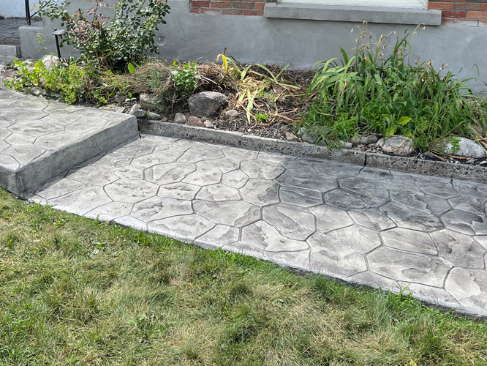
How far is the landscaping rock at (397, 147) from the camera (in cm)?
442.2
